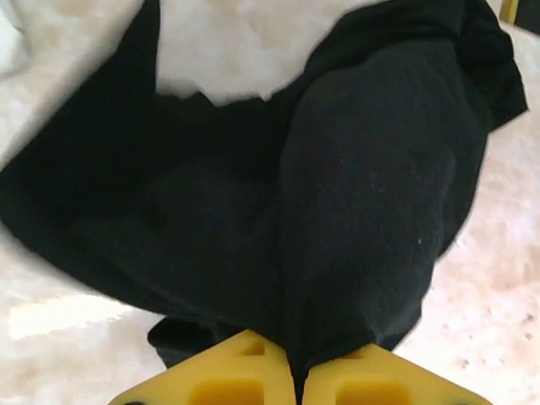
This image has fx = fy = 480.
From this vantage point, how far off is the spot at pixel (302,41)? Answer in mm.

455

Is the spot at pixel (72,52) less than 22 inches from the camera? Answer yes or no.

Yes

